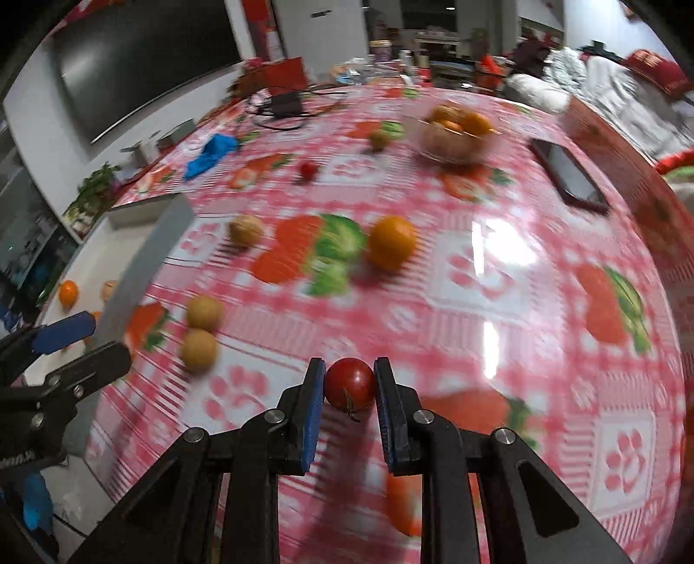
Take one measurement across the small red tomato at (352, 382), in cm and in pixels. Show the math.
Real span ≈ 2.4 cm
Endpoints: (335, 408), (366, 363)
Apparent span = √((366 − 335)² + (408 − 363)²) = 55 px
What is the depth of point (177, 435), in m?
0.12
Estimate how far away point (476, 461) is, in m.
0.06
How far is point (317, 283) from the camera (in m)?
0.18
